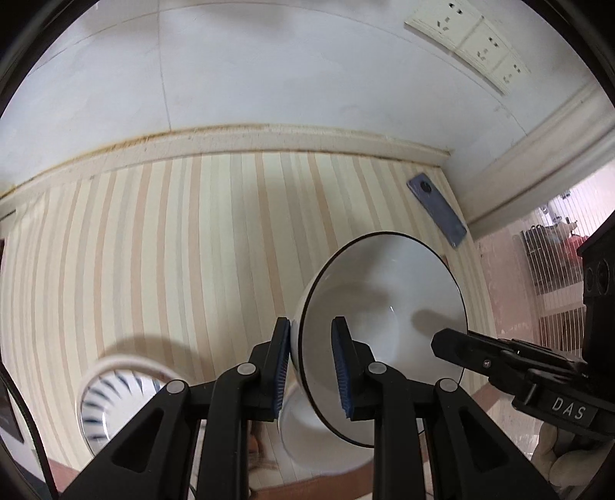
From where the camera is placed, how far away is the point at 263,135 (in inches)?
11.62

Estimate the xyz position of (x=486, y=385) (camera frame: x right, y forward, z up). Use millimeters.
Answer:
(335, 305, -236)

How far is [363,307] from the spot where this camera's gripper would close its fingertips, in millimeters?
46

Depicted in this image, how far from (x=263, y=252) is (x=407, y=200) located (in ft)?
0.859

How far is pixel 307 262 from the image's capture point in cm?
28.8

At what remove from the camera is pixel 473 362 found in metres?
0.108

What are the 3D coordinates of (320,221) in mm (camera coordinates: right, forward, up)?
(16, 311, 52)

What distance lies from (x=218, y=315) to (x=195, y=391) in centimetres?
18.2

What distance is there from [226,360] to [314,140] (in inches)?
12.66

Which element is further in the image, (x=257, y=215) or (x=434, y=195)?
(x=434, y=195)

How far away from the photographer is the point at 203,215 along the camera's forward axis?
0.879 feet

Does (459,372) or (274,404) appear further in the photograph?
(459,372)

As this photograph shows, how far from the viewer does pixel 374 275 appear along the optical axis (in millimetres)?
152

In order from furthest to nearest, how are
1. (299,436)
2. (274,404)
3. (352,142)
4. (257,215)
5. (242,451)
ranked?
(352,142), (257,215), (299,436), (274,404), (242,451)

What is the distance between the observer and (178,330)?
221 millimetres

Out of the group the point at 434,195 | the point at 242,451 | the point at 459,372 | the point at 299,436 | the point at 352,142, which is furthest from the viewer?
the point at 434,195

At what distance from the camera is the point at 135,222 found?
0.238 metres

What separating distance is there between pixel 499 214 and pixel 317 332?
503mm

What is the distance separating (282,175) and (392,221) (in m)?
0.179

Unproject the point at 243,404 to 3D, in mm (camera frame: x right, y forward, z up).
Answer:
(-21, 63, -46)

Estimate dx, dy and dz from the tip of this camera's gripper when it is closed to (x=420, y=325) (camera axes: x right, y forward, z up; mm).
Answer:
(81, 22, -12)

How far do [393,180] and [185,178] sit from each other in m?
0.334

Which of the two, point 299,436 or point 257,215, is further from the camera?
point 257,215

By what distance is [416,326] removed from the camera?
154 mm

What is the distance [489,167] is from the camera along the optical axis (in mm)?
353

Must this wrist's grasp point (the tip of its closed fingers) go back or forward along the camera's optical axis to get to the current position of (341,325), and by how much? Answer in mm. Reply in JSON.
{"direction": "back", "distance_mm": 24}

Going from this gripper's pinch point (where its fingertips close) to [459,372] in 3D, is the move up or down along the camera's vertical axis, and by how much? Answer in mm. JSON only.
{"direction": "down", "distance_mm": 42}
